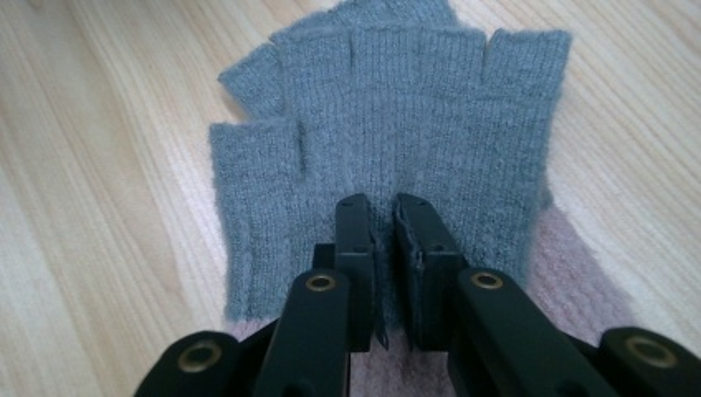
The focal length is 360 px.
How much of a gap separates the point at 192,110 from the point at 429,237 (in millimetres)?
112

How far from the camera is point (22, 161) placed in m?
0.145

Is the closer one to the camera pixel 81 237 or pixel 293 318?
pixel 293 318

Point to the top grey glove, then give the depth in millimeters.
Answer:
[389,131], 108 millimeters

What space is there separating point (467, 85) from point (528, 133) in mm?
24

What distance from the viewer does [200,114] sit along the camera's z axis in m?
0.143

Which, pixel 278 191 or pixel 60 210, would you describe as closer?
pixel 278 191

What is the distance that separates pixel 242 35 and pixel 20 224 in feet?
0.377

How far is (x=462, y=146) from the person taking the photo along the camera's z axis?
10.7 cm

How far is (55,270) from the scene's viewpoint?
13.5 cm

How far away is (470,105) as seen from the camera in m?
0.110

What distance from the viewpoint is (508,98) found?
4.27 inches

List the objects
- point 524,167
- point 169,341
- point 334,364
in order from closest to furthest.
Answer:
point 334,364 → point 524,167 → point 169,341

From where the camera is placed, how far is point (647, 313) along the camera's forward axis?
119mm

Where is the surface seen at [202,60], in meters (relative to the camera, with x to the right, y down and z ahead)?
(-0.061, -0.057, 0.148)

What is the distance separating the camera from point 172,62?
0.149 metres

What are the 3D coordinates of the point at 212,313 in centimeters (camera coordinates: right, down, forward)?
(-4.8, 4.0, 12.4)

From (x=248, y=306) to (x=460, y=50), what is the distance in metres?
0.104
